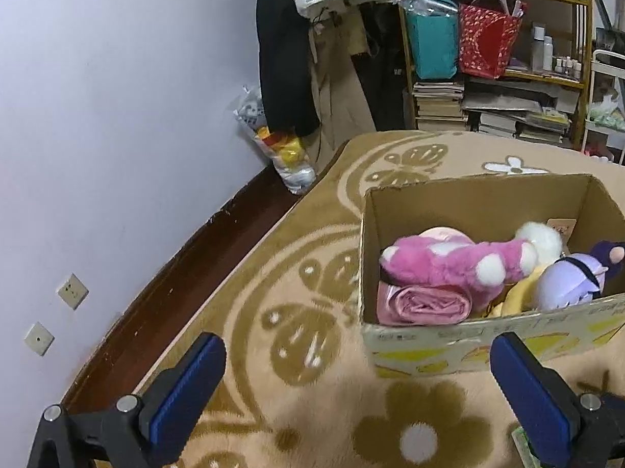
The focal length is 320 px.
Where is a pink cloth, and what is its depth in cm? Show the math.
Pixel: (401, 306)
Edge pixels: (377, 303), (471, 309)
Apparent size = sqrt((471 - 377)^2 + (309 - 303)^2) = 94 px
Actual size: about 5.6 cm
Distance = focal length * actual size / apparent size = 320 * 5.6 / 94 = 19.1 cm
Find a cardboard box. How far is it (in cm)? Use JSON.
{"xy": [485, 207], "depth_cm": 29.9}
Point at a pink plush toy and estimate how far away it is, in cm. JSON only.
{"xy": [438, 257], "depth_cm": 20.2}
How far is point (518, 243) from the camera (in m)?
0.185
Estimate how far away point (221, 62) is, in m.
0.951
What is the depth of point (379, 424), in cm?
24.2
